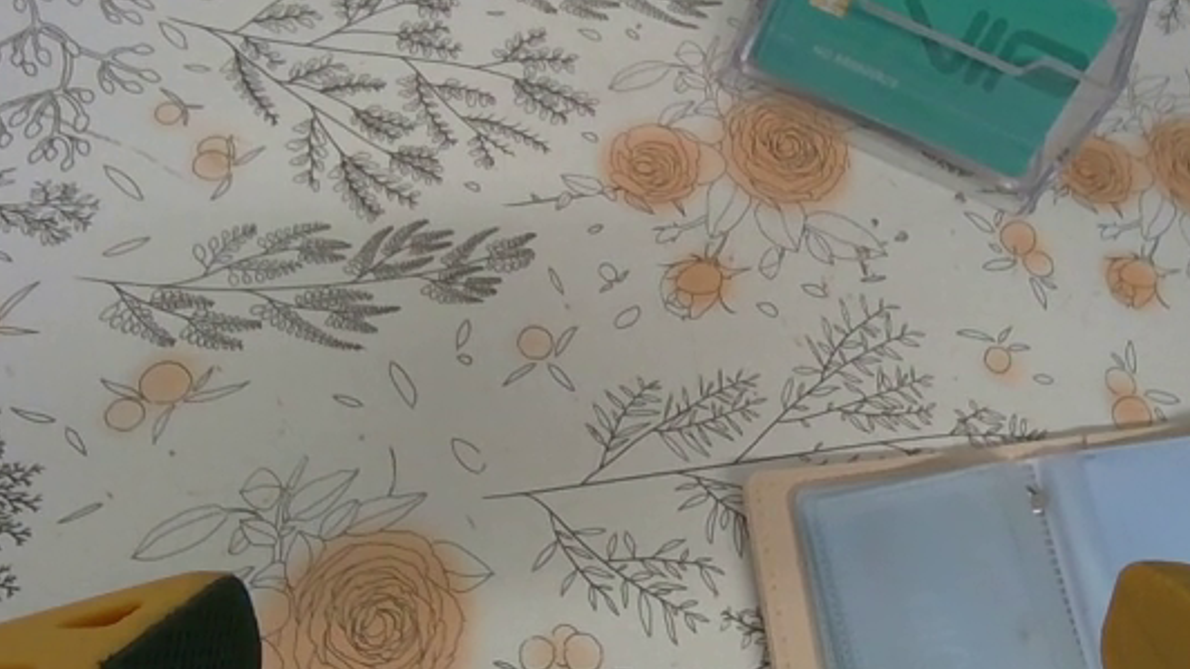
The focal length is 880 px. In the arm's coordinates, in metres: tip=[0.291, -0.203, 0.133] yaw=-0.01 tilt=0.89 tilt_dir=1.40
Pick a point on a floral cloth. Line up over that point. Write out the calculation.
Floral cloth: at (403, 285)
Spot straight below the gripper: (576, 656)
Gap right in the image ≈ -0.049 m
Gap up in the image ≈ 0.091 m
Image right, in the arm's axes = (cos(yaw), sin(yaw)) = (cos(-0.01), sin(-0.01)) = (1.000, -0.010)
Image up, in the arm's axes = (-sin(yaw), cos(yaw)) = (0.010, 1.000)
Move = gap right · image right + gap up · image up = -0.049 · (1.000, -0.010) + 0.091 · (0.010, 1.000) = (-0.048, 0.091) m
New position = tip + move = (0.291, -0.203) + (-0.048, 0.091) = (0.243, -0.112) m
Distance to move = √((-0.048)² + 0.091²) = 0.103 m
Already lined up (within 0.02 m)? 0.103 ≥ 0.02, so no
